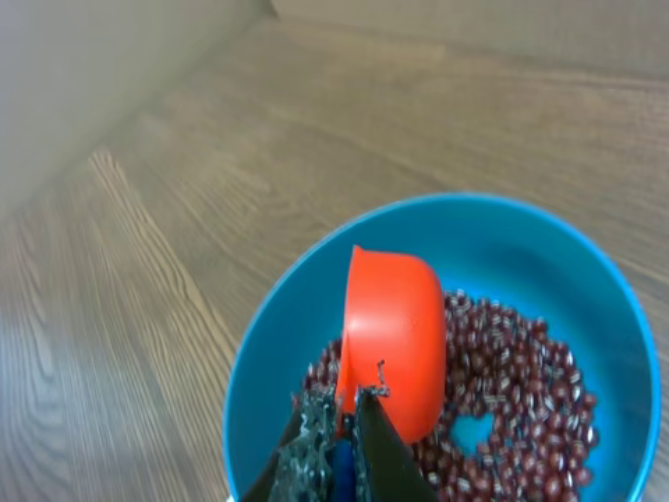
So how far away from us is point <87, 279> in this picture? 53.5 cm
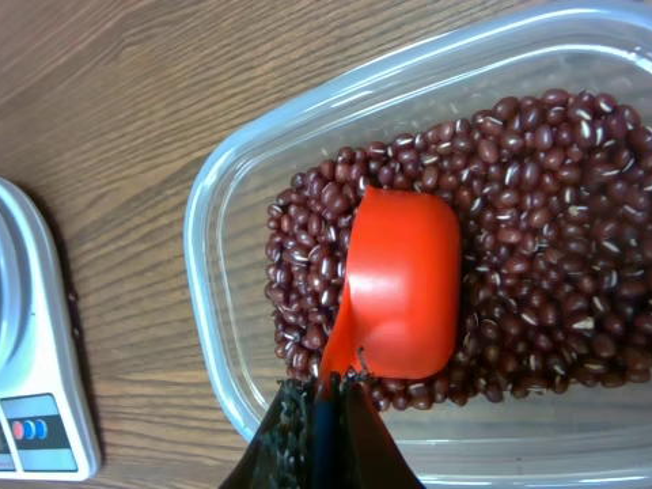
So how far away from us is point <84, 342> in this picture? 30.3 cm
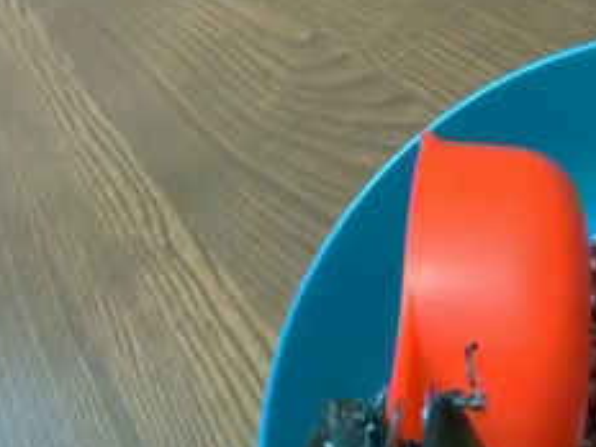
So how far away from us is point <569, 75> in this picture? 20.8 cm
